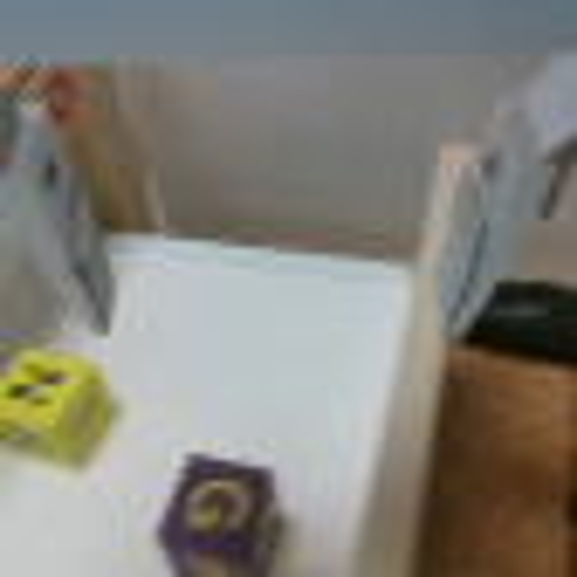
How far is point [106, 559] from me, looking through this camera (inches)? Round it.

About 12in.

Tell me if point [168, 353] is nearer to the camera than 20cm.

no

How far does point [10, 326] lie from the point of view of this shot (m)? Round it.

About 0.37m from the camera.

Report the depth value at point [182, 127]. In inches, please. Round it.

Roughly 19in.

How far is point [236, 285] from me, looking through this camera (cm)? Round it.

It's 39cm away.

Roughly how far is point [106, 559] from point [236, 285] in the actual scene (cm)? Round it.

Best guess: 15cm.

